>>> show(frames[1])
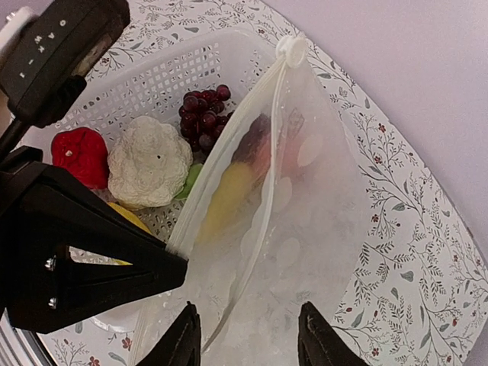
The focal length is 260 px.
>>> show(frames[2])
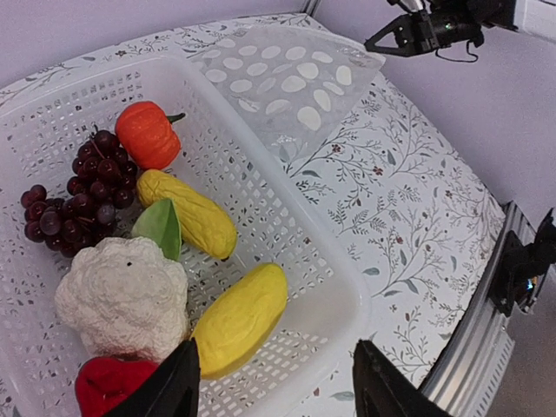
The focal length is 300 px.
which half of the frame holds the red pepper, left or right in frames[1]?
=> Left.
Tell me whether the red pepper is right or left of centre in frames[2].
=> Left.
